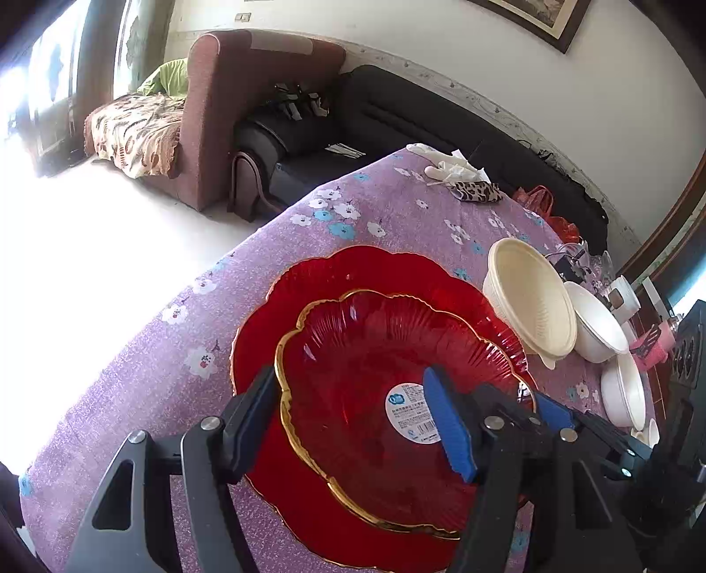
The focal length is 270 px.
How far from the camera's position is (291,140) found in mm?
991

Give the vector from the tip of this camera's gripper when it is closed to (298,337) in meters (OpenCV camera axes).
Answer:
(-0.026, -0.015, -0.001)

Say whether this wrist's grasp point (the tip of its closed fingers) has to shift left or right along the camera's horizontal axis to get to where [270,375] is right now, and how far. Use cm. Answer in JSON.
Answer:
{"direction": "left", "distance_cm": 3.2}

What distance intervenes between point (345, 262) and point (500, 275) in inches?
8.55

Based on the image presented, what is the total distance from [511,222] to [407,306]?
44.4 cm

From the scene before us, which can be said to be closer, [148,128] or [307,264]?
[307,264]

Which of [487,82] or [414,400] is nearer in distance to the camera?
[414,400]

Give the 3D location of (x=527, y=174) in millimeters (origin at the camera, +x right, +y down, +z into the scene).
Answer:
(923, -649, 1108)

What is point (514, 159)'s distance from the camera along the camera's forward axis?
43.55 inches

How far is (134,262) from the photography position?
3.063ft

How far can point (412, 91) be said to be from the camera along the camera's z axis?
3.691 ft

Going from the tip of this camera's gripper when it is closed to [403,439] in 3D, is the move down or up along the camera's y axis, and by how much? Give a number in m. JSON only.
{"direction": "down", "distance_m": 0.043}

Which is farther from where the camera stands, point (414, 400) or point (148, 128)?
point (148, 128)

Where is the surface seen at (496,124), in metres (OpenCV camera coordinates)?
(0.843, -1.010, 1.189)

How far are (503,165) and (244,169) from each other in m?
1.29

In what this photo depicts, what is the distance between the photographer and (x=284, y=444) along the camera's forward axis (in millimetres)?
108

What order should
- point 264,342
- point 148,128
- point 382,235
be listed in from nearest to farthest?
point 264,342, point 382,235, point 148,128

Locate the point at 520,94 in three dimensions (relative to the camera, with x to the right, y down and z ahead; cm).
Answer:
(96.2, -116.4, 99.9)

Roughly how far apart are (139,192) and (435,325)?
1.77 meters

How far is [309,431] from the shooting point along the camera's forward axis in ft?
0.35

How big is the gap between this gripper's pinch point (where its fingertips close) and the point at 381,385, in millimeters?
30

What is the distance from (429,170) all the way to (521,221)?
0.25 metres

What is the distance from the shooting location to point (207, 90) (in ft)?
2.29

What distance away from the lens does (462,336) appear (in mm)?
175

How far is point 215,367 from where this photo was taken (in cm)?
14.0

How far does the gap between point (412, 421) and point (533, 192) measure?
1.29 m

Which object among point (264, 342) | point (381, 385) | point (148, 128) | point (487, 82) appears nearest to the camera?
point (264, 342)
